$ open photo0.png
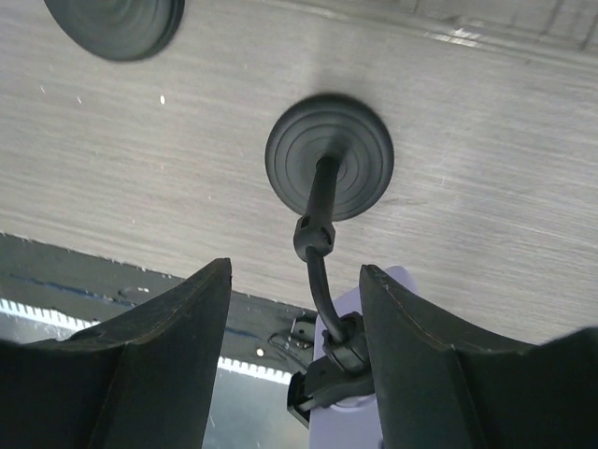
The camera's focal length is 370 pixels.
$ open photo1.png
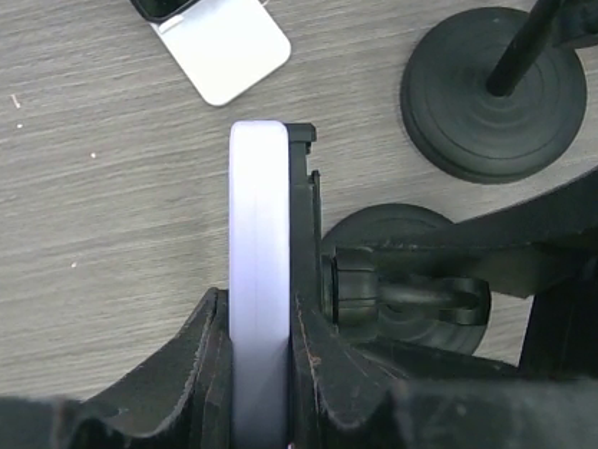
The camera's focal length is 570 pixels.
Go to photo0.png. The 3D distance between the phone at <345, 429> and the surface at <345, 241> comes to eight inches.
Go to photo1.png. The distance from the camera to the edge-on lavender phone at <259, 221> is five inches.
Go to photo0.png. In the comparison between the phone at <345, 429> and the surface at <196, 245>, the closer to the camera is the phone at <345, 429>.
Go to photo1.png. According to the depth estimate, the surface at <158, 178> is fourteen inches from the camera.
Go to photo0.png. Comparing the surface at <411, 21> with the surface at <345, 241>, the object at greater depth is the surface at <345, 241>.
